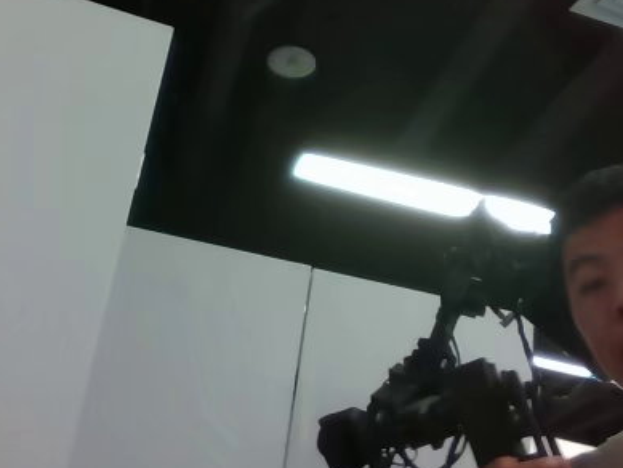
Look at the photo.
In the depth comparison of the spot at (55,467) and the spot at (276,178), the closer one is the spot at (55,467).
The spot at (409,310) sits 1.66 m from the camera.
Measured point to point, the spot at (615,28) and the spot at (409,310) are 2.09 m apart.
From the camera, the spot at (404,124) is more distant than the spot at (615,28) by 0.76 m.
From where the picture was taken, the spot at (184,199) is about 4.45 m away.
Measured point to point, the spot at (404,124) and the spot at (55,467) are 3.41 m apart.
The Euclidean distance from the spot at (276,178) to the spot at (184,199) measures 0.43 m.
